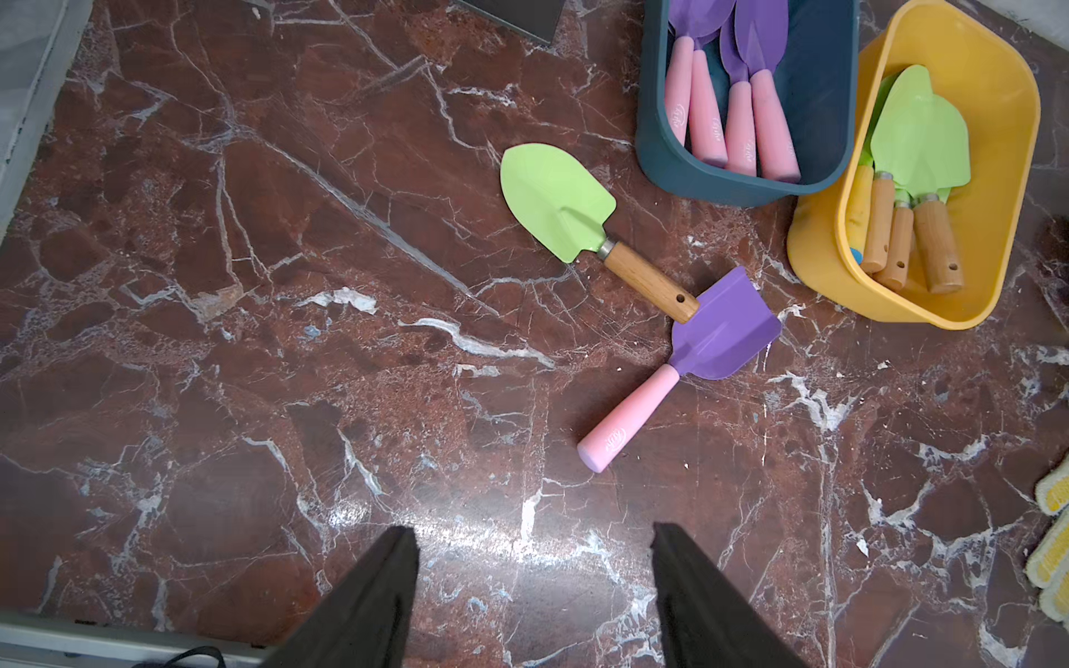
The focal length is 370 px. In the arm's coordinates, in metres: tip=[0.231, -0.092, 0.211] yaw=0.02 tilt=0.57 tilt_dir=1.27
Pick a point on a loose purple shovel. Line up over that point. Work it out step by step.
Loose purple shovel: pixel (720, 327)
Spot straight below the gripper: (481, 421)
Offset right in the picture ≈ 0.203 m
Offset up in the picture ≈ 0.070 m
Picture right, in the arm's axes = (cos(yaw), sin(yaw)) = (cos(0.02), sin(0.02)) = (1.000, 0.020)
Picture up, in the arm's axes = (-sin(yaw), cos(yaw)) = (-0.020, 1.000)
Move = offset right * picture right + offset up * picture up = 0.203 * (1.000, 0.020) + 0.070 * (-0.020, 1.000) = (0.202, 0.074) m
New position = tip + move = (0.231, -0.092) + (0.202, 0.074) = (0.433, -0.018) m
Length of the move = sqrt(0.202^2 + 0.074^2) = 0.215 m
Lined up before moving (within 0.02 m)? 0.215 >= 0.02, so no
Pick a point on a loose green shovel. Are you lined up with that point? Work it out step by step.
Loose green shovel: pixel (569, 207)
Spot straight below the gripper: (481, 421)
Offset right in the picture ≈ 0.072 m
Offset up in the picture ≈ 0.164 m
Picture right, in the arm's axes = (cos(yaw), sin(yaw)) = (cos(0.02), sin(0.02)) = (1.000, 0.020)
Picture up, in the arm's axes = (-sin(yaw), cos(yaw)) = (-0.020, 1.000)
Move = offset right * picture right + offset up * picture up = 0.072 * (1.000, 0.020) + 0.164 * (-0.020, 1.000) = (0.069, 0.165) m
New position = tip + move = (0.231, -0.092) + (0.069, 0.165) = (0.300, 0.073) m
Length of the move = sqrt(0.069^2 + 0.165^2) = 0.179 m
Lined up (within 0.02 m)? 0.179 >= 0.02, so no
